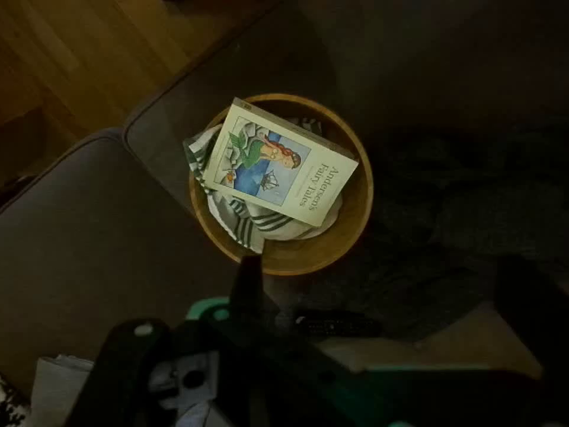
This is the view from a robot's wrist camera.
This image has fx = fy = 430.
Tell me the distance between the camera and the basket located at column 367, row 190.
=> 628 mm
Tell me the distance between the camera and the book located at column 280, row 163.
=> 636 mm
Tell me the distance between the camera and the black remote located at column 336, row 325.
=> 866 mm
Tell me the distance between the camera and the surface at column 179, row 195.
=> 816 mm
